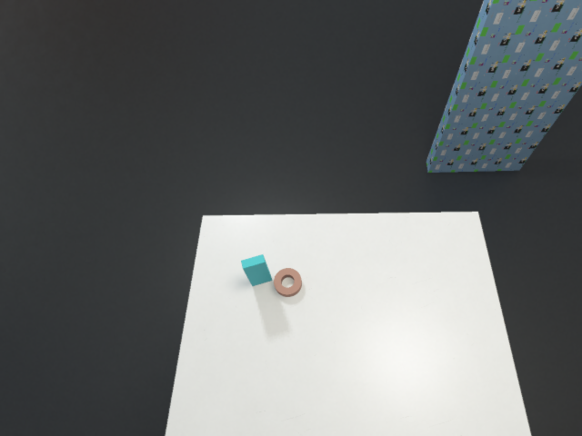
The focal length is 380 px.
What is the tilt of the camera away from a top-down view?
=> about 30 degrees
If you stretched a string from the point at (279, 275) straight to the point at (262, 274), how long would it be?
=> about 0.051 metres
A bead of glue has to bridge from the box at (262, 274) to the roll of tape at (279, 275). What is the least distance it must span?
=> about 0.007 metres
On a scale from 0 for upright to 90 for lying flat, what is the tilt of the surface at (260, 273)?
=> about 0 degrees
